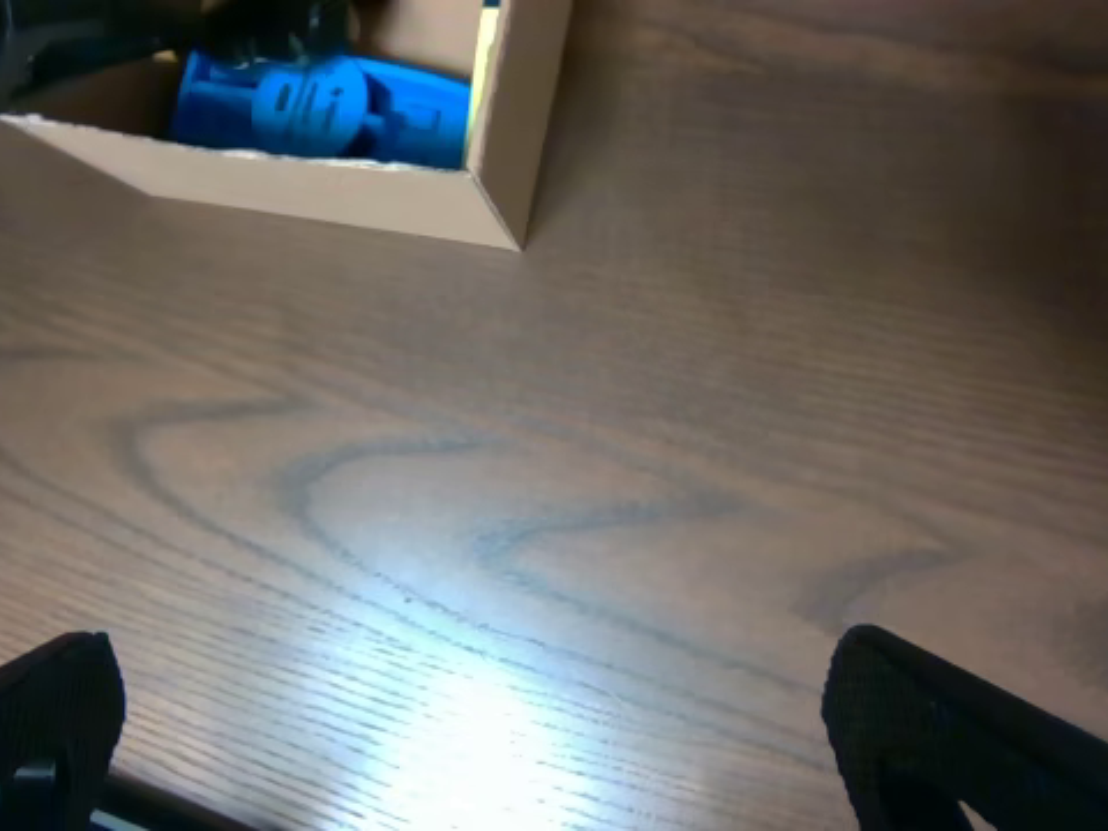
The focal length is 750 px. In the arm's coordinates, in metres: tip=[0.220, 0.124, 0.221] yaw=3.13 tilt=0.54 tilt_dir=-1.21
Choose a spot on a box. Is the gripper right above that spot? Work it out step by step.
Box: pixel (121, 91)
Going straight down, the gripper lands at: (584, 531)
Gap right in the picture ≈ -0.204 m
Gap up in the picture ≈ 0.197 m
Picture right, in the arm's axes = (cos(yaw), sin(yaw)) = (cos(3.13), sin(3.13)) = (-1.000, 0.012)
Picture up, in the arm's axes = (-sin(yaw), cos(yaw)) = (-0.012, -1.000)
Move = gap right × picture right + gap up × picture up = -0.204 × (-1.000, 0.012) + 0.197 × (-0.012, -1.000) = (0.202, -0.199) m
Goal = tip + move = (0.220, 0.124) + (0.202, -0.199) = (0.422, -0.075) m
Length of the move = √(0.202² + (-0.199)²) = 0.284 m
Lined up (within 0.02 m)? 0.284 ≥ 0.02, so no
